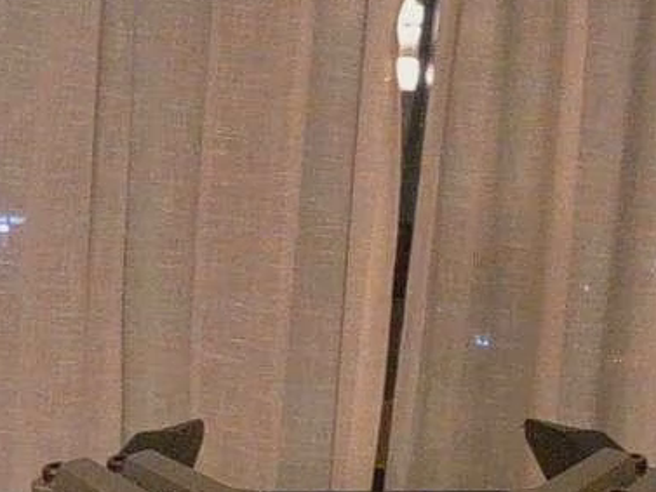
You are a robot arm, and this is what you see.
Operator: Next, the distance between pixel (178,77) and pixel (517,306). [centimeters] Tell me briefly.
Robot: Roughly 47.3 centimetres.
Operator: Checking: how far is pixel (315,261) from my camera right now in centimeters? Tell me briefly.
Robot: 79.3 centimetres from the camera.
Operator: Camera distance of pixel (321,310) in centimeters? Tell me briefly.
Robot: Its depth is about 79.8 centimetres.
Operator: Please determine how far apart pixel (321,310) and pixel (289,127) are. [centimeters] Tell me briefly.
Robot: 21.2 centimetres
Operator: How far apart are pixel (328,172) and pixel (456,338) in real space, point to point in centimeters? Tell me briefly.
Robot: Around 24.5 centimetres, point to point.
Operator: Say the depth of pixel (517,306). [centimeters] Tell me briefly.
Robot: The depth is 80.2 centimetres.
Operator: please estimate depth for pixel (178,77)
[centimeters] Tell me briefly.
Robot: 79.0 centimetres, roughly.
